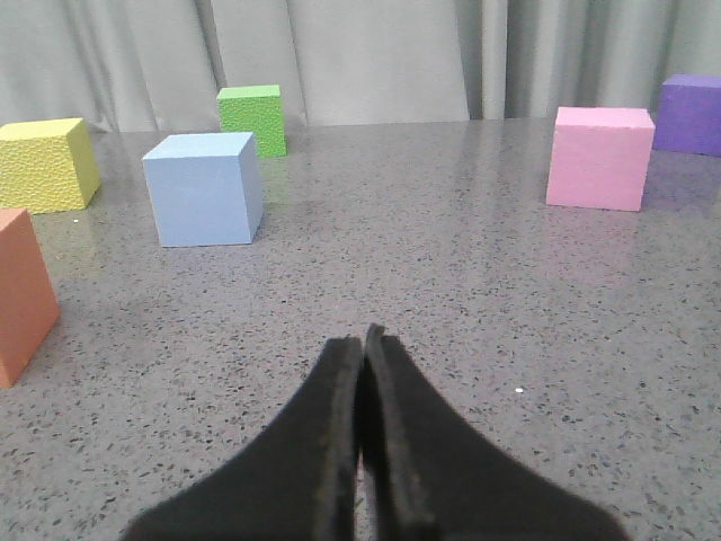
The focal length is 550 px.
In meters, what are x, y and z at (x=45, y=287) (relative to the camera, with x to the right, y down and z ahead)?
(-0.161, 0.022, 0.283)

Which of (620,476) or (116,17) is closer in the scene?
(620,476)

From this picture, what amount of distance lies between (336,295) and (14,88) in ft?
1.928

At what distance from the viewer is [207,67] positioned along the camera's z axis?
25.89 inches

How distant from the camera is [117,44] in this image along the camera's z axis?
655 mm

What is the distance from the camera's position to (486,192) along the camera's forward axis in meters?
0.442

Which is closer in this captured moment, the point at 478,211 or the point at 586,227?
the point at 586,227

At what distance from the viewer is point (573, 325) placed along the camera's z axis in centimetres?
26.9

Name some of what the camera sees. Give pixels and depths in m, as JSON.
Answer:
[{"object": "green textured cube", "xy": [251, 118], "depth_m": 0.543}, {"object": "orange cube", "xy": [24, 295], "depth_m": 0.262}, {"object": "yellow cube", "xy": [46, 163], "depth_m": 0.425}]

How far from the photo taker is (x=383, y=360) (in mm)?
106

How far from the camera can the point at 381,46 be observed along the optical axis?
0.648 m

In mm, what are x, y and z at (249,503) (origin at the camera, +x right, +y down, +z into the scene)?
(-12, 28, 61)

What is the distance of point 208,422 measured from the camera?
220 millimetres

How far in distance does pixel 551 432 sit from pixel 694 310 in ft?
0.404

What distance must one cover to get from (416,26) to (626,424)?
0.535 metres

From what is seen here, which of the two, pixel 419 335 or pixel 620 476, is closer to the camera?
pixel 620 476

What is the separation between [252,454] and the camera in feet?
0.237

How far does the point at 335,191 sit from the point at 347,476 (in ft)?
1.280
